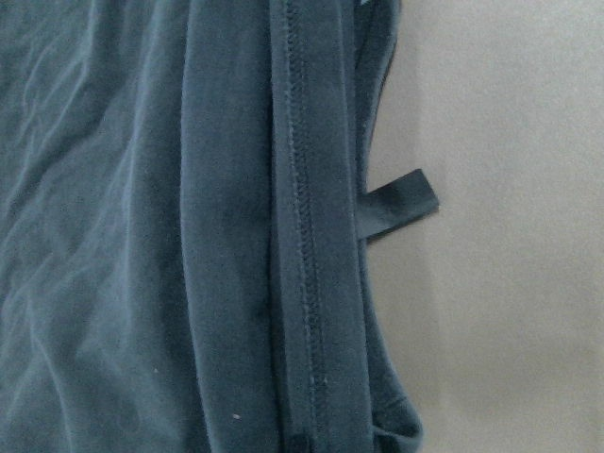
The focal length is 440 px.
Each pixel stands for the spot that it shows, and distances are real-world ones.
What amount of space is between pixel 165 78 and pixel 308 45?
7.1 cm

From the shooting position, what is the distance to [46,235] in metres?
0.253

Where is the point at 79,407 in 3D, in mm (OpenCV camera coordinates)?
(-98, 80, 190)

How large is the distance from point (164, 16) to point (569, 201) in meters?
0.184

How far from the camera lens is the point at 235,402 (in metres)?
0.151

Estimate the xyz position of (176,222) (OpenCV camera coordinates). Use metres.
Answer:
(-0.053, -0.001, 0.185)

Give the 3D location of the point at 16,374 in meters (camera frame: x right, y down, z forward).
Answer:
(-0.157, 0.082, 0.237)

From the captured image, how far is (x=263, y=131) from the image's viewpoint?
0.166 meters

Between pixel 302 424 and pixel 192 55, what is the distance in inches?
5.56

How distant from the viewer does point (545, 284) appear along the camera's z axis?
0.143m

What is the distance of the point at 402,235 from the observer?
164 millimetres

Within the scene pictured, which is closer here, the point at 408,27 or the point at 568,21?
the point at 568,21

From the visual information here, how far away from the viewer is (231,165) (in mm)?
162

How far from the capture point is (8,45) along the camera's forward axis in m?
0.287

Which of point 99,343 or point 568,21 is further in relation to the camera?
point 99,343

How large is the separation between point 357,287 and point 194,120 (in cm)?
8.7

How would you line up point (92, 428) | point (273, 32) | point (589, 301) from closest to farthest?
point (589, 301)
point (273, 32)
point (92, 428)

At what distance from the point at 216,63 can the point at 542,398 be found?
0.538 feet

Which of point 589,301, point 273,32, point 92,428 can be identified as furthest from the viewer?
point 92,428

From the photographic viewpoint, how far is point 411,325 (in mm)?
161

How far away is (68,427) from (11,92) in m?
0.216

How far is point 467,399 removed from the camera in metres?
0.150

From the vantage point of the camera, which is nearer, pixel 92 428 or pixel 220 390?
pixel 220 390
